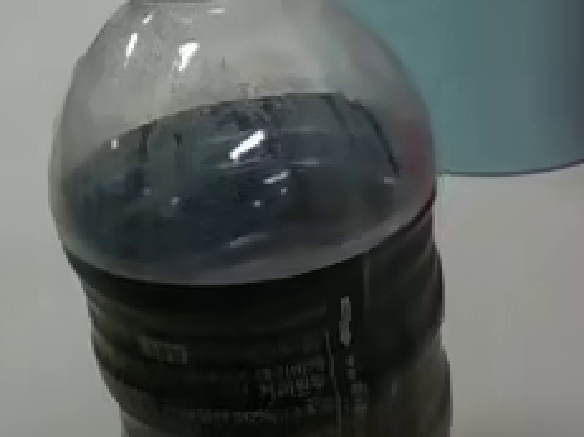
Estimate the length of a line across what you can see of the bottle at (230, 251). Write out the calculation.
True size ~ 6.2 cm
Edges: (71, 262), (432, 238)
Size in the image = sqrt((432 - 71)**2 + (262 - 238)**2) = 362 px
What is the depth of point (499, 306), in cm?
33.7
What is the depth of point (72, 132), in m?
0.163
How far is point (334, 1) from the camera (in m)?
0.169
